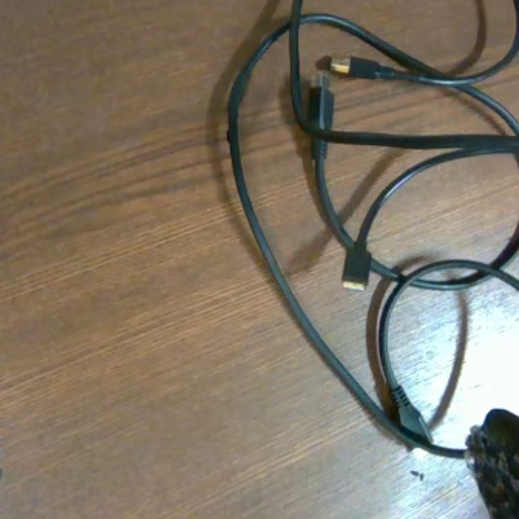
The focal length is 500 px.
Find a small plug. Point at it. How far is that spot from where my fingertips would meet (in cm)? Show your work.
Where the fingertips would meet: pixel (241, 431), depth ≈ 9.5 cm
Small plug: pixel (357, 255), depth ≈ 31.5 cm
Ahead = object depth - fingertip depth = 31.5 - 9.5 = 22.0 cm
Right of the fingertips ≈ 7.0 cm
Down from the fingertips ≈ -3.3 cm
Distance = √(ahead² + right² + down²) = √(22.0² + 7.0² + (-3.3)²) = 23.3 cm
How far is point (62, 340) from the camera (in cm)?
27.2
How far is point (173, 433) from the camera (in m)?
0.280
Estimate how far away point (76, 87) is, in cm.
29.1
